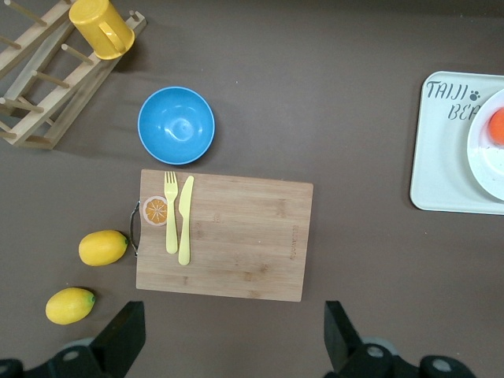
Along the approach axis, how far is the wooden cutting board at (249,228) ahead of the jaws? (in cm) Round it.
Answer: 43cm
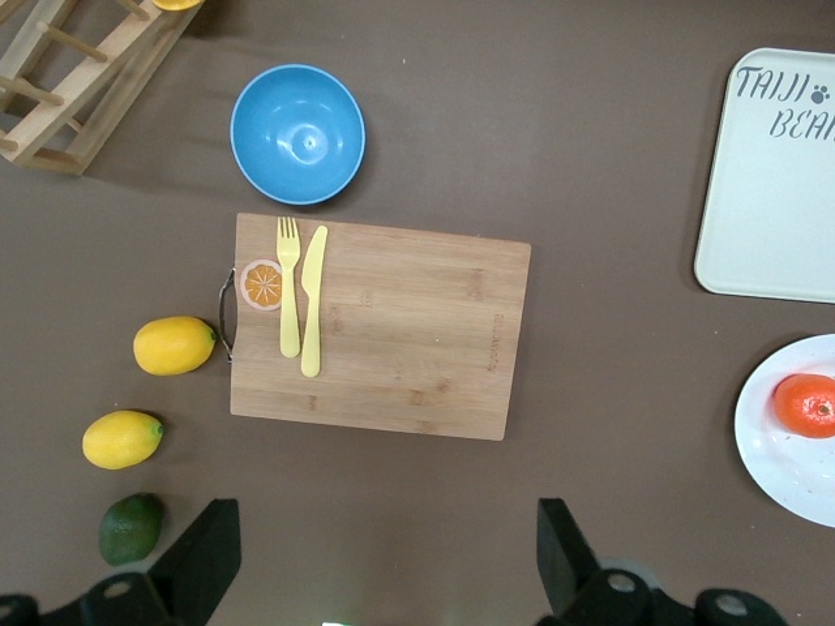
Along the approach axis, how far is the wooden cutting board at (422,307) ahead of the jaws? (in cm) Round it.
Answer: 42cm
